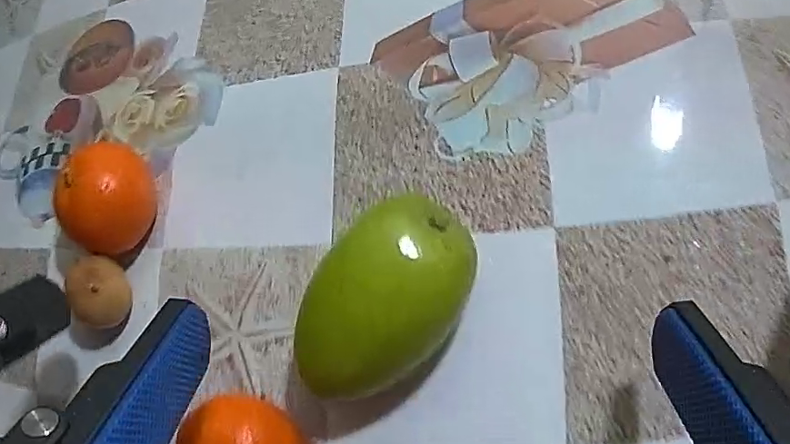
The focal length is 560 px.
- If this photo were printed on clear film and viewed from the back, would the glossy green oval fruit near (385, 293) be on the right or left of the small brown fruit near (98, 289)?
= left
- Assuming the lens faces south, is the glossy green oval fruit near (385, 293) west or east of the small brown fruit near (98, 289)?
= west
